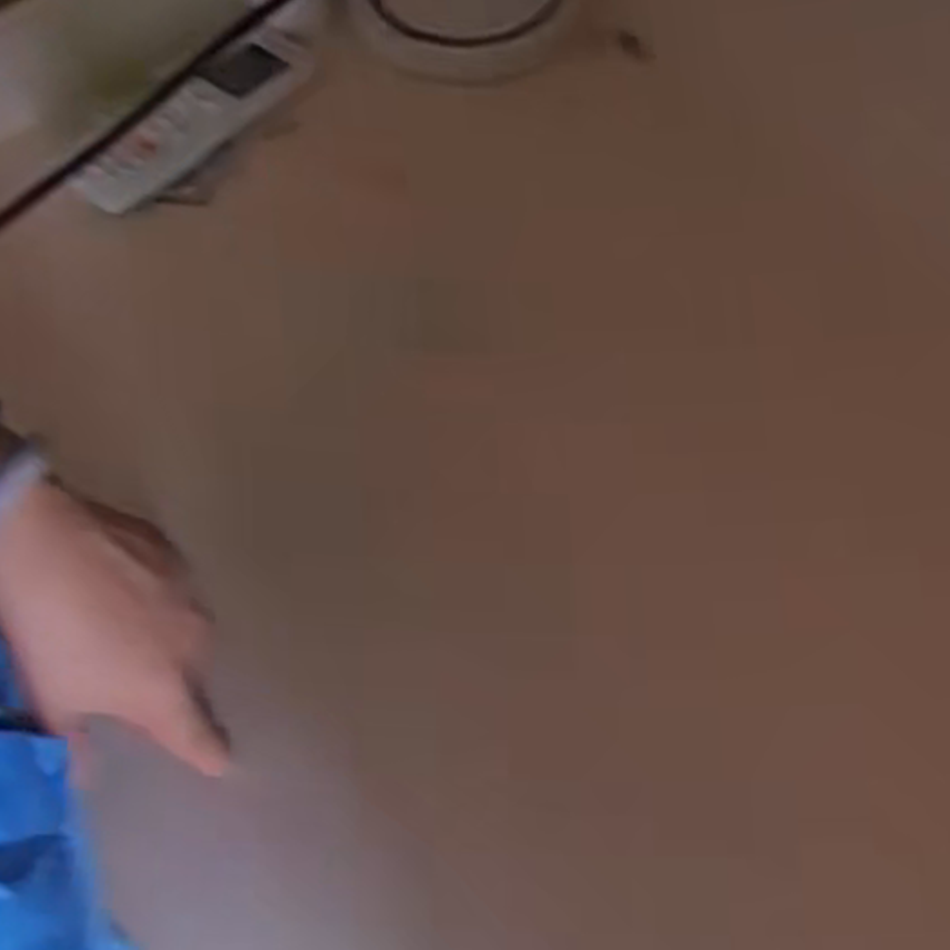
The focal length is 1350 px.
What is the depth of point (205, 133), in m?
0.754
